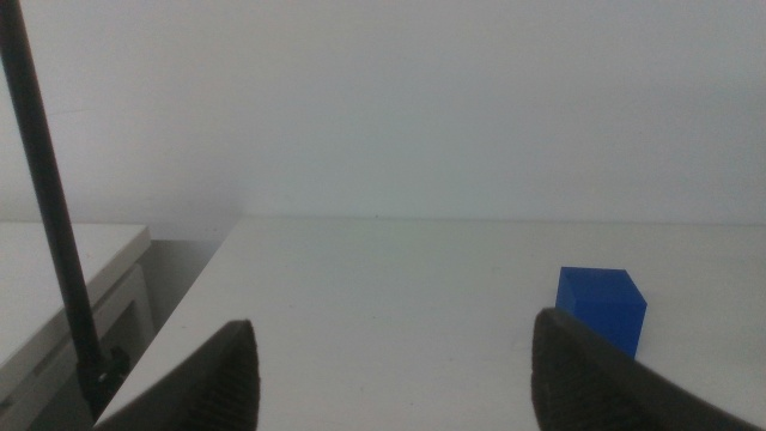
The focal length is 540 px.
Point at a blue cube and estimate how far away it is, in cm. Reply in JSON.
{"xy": [601, 310], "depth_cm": 39.0}
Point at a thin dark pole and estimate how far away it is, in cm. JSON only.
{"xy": [48, 204], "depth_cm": 43.7}
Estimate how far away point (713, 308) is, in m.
0.482
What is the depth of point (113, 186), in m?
0.682
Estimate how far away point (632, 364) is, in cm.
9.0
